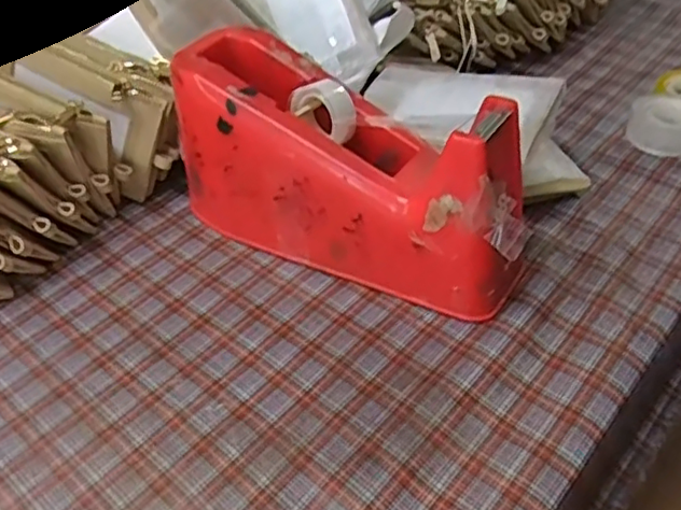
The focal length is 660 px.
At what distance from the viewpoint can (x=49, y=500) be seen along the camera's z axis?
0.940ft

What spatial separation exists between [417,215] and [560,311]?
95 millimetres

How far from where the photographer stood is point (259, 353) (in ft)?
1.11

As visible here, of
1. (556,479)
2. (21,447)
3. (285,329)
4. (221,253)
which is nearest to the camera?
(556,479)

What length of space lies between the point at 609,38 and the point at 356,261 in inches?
13.57

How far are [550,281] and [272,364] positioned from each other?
155 mm

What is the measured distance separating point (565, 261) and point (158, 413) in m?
0.23

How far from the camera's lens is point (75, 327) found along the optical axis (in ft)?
1.18

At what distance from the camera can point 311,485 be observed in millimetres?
283

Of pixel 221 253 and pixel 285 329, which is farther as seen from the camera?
pixel 221 253

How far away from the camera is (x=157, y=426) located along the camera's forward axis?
1.020ft

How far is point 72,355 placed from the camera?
0.35m

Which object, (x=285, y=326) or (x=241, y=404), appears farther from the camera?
(x=285, y=326)

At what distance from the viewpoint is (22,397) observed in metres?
0.33

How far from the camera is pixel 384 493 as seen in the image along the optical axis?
10.97 inches

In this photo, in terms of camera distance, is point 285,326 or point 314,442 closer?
point 314,442

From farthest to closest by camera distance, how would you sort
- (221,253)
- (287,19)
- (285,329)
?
1. (287,19)
2. (221,253)
3. (285,329)

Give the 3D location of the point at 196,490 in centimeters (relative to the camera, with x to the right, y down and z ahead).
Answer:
(-6.2, 10.1, 28.6)

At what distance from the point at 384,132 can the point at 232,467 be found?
0.612 ft

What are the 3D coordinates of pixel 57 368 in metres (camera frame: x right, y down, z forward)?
(-0.145, 0.058, 0.340)

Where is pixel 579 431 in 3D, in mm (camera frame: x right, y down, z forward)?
(106, 79, 295)

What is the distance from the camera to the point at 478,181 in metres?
0.29

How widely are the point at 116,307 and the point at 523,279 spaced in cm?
22.5
